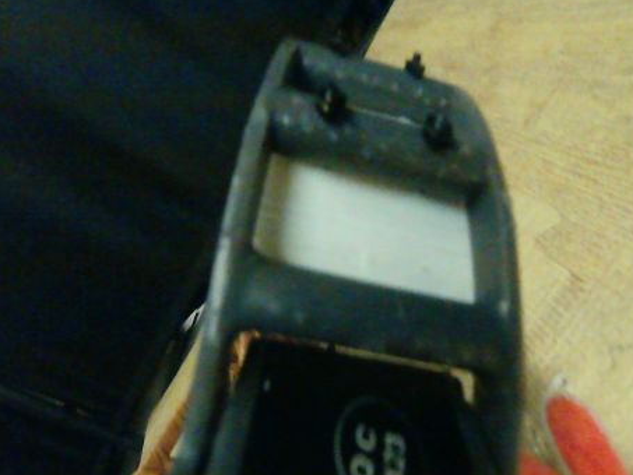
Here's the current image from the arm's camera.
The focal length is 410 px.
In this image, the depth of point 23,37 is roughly 44 cm.
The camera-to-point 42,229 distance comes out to 52 cm.
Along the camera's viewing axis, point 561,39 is 25 cm out.
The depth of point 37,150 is 48 cm.
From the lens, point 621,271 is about 18 cm away.
